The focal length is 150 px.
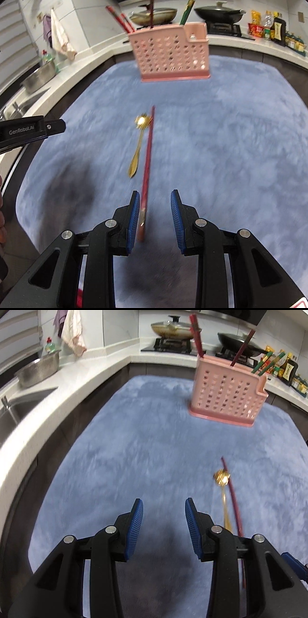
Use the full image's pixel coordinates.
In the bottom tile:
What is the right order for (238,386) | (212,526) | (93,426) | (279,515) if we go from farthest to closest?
1. (93,426)
2. (238,386)
3. (279,515)
4. (212,526)

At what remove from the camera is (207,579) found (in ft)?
0.462

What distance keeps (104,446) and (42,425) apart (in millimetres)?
150

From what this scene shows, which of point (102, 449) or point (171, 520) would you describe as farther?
point (102, 449)

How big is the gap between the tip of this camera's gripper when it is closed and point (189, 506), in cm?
3.1

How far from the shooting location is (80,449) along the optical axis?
0.272 meters

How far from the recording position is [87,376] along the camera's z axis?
0.371m

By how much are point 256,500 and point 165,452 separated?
0.623 ft

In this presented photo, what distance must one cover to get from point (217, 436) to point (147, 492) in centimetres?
19.6

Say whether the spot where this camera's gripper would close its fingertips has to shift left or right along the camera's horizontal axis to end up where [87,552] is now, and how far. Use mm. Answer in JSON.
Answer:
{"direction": "left", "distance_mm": 47}

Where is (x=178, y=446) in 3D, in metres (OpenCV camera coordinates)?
(0.046, -0.034, 0.274)

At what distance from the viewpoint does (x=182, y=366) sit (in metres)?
0.556

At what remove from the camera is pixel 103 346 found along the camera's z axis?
0.524 meters

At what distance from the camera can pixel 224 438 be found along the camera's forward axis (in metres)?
0.291

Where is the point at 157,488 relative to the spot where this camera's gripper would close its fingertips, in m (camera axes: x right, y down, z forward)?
(-0.003, 0.004, 0.093)

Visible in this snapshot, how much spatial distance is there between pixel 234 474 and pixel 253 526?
0.101 m

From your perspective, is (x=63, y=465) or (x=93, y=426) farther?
(x=93, y=426)

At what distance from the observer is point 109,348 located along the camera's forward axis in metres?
0.550

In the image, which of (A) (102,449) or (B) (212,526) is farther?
(A) (102,449)

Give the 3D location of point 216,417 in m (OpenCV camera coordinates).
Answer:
(0.152, -0.115, 0.322)

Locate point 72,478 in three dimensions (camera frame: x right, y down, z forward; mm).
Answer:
(-147, 26, 232)

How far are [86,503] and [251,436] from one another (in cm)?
38.2

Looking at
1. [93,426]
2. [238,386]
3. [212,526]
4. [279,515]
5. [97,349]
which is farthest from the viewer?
[97,349]

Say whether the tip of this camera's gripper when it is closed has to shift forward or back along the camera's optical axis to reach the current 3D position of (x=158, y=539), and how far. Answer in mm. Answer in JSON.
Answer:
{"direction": "forward", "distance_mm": 49}

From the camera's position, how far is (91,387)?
36.8 cm

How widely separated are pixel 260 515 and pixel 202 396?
0.889 ft

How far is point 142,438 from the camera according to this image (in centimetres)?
28.4
